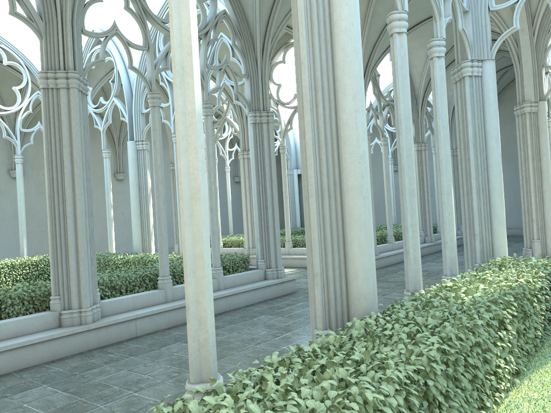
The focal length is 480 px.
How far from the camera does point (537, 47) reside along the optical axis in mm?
11328

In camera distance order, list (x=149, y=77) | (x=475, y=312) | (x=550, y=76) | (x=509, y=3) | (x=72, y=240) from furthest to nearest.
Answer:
1. (x=550, y=76)
2. (x=149, y=77)
3. (x=509, y=3)
4. (x=72, y=240)
5. (x=475, y=312)

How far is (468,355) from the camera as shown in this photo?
153 inches

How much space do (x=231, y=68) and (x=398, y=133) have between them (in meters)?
5.55

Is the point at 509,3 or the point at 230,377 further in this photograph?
the point at 509,3

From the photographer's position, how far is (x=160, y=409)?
225 centimetres

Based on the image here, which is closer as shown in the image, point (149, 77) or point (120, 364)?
point (120, 364)

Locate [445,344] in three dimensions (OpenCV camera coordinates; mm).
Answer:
(1151, 939, 3234)

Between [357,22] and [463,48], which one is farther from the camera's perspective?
[463,48]

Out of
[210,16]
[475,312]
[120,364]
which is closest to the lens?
[475,312]

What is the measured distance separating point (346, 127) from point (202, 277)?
74.5 inches

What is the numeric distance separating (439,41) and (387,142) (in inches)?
362

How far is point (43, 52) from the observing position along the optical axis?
23.0 ft

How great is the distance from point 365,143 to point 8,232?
18080 mm

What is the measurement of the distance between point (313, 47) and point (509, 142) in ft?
73.4

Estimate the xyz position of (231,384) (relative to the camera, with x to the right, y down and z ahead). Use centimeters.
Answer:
(-23, 94, 252)

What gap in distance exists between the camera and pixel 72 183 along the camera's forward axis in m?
6.98

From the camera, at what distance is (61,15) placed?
7092 millimetres

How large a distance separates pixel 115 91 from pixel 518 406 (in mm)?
13202

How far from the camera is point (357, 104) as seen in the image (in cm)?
405

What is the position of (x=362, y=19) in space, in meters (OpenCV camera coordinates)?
(2.39, -5.13, 13.10)

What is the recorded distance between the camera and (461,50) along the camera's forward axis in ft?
25.8

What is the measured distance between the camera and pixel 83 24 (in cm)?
753
